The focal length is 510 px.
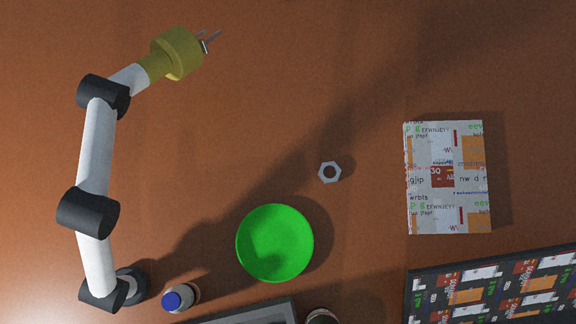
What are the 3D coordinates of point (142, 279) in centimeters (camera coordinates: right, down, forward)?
(-26.1, 21.1, 91.9)

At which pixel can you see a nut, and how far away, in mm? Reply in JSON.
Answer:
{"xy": [333, 166], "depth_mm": 957}

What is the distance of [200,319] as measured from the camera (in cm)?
88.5

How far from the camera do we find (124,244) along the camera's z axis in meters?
0.965

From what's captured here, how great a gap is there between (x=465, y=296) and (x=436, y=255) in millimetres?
130

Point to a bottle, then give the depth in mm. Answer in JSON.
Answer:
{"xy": [180, 297], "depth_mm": 831}

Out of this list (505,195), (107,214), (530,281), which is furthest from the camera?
(505,195)

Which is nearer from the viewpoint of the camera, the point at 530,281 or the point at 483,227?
the point at 530,281

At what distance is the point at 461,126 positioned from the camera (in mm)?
959

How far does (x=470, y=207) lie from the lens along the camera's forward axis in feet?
3.061

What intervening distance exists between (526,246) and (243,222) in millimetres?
521

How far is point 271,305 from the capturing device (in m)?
0.830

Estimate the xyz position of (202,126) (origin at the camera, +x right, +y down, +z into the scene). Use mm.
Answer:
(-166, -68, 999)

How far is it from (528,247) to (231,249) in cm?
54.7

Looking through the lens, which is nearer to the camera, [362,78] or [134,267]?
[134,267]

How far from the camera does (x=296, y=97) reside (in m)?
1.003

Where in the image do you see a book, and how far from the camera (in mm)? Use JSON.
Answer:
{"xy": [446, 177], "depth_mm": 944}

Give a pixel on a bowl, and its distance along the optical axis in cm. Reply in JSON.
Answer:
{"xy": [274, 243], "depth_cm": 95.3}

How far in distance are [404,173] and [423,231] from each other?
11.4 cm

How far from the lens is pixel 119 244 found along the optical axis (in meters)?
0.965

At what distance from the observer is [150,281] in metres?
0.946
